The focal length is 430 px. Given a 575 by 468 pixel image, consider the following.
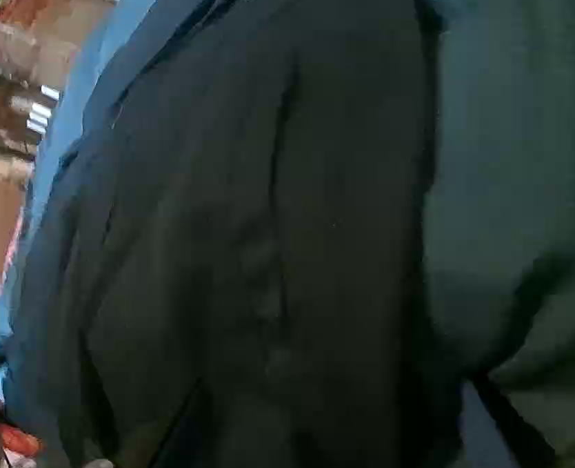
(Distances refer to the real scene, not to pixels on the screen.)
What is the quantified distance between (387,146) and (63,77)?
2.15 meters

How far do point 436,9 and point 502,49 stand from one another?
38 mm

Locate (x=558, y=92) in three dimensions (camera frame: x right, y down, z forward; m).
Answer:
(0.065, -0.037, 0.087)

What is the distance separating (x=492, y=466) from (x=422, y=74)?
11.0 cm

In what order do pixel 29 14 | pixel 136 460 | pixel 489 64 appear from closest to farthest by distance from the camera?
pixel 136 460 → pixel 489 64 → pixel 29 14

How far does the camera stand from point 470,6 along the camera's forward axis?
4.59 inches

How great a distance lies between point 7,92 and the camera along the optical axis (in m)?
1.79

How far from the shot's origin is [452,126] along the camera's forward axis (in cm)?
10.9

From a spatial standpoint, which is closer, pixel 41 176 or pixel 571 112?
pixel 571 112

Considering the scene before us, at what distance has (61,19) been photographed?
170.0 centimetres

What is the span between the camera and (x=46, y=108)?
5.984 ft

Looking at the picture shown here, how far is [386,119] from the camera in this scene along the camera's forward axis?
127mm

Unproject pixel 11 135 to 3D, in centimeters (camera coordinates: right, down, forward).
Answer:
(-139.1, -53.3, 179.0)

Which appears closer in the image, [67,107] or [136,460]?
[136,460]

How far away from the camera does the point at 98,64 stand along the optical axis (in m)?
0.73

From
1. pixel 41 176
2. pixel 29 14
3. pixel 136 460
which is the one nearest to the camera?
pixel 136 460

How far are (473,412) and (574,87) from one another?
8.3 centimetres

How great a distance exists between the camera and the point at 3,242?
137.7 centimetres

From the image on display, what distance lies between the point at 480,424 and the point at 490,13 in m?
0.12

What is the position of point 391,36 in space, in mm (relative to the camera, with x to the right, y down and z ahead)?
(35, -71, 138)

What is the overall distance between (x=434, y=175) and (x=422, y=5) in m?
0.07

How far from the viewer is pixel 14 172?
5.758 feet

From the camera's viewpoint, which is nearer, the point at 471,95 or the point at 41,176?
the point at 471,95
